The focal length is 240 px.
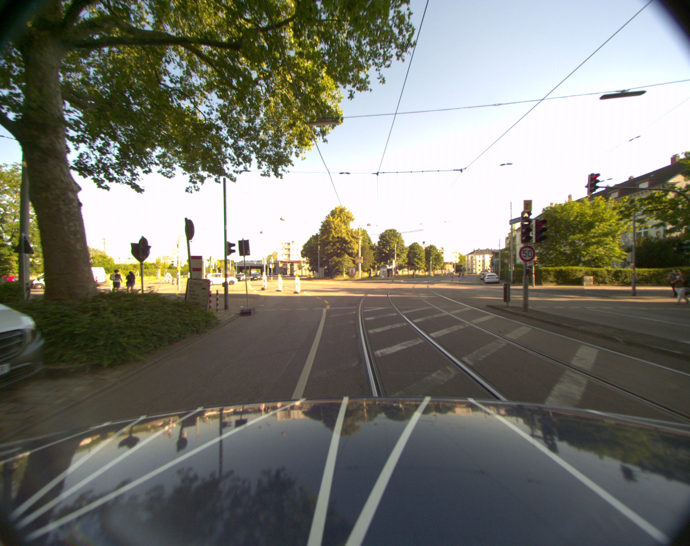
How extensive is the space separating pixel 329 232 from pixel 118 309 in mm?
44705

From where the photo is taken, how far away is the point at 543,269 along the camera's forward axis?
26.6m

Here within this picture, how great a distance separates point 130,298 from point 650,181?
188 feet

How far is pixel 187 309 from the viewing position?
660cm

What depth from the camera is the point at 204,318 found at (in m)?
6.77

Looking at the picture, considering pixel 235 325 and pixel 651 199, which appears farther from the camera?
pixel 651 199

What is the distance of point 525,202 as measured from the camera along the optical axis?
8.39m

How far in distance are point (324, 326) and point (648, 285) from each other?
3572 centimetres

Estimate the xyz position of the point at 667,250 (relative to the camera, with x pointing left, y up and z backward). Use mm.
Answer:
(-38707, 3068, -29209)

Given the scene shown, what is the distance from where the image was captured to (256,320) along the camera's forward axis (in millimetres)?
8978

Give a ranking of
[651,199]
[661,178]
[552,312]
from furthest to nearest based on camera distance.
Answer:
[661,178] → [651,199] → [552,312]

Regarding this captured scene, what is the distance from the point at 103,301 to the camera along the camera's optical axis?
568 cm

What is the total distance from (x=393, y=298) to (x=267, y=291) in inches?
467

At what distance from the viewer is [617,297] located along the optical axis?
15.1 meters

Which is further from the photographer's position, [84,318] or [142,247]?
[142,247]

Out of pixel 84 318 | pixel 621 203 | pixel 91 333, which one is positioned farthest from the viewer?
pixel 621 203

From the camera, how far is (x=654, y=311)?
9.70 meters

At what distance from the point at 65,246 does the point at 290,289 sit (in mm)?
17957

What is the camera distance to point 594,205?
27428 mm

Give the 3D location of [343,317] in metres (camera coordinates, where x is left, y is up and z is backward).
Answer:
(0.12, -1.47, -8.46)

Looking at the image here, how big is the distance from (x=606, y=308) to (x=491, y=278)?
24.8m

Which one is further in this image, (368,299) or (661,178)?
(661,178)

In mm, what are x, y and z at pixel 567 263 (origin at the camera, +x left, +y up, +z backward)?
(-26161, 1393, -28599)
